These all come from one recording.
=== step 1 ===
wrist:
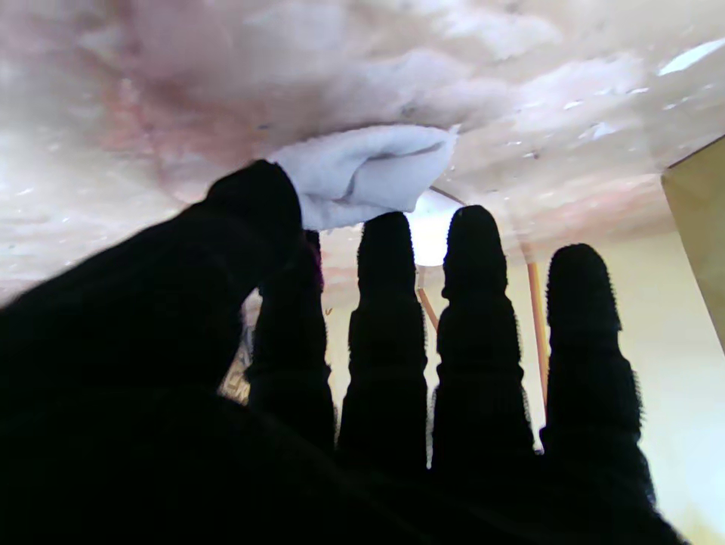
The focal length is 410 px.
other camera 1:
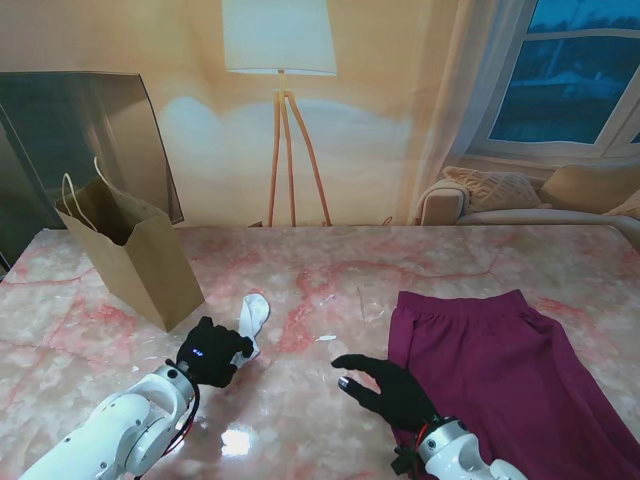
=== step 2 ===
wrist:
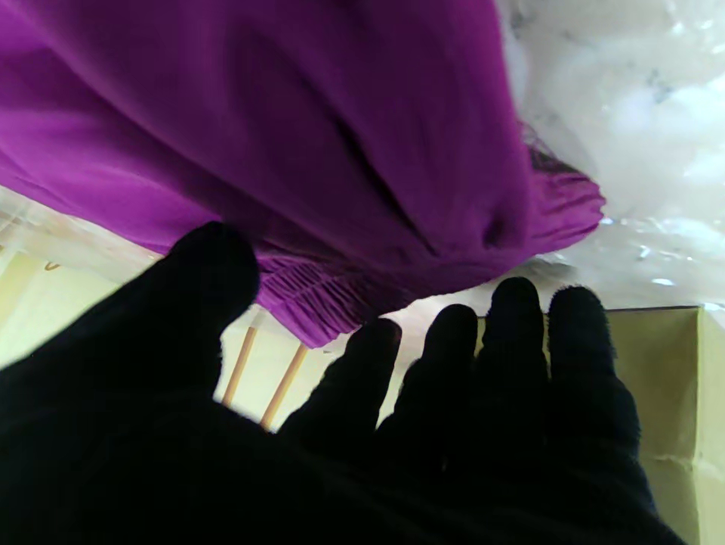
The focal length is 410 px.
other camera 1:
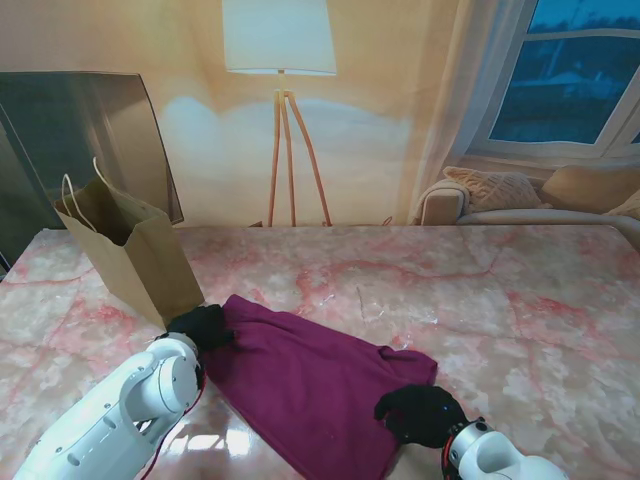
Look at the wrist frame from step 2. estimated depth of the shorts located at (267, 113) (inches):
3.5
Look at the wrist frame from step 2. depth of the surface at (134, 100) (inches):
3.6
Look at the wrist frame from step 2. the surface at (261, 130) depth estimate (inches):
3.6
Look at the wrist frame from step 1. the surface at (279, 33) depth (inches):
3.0
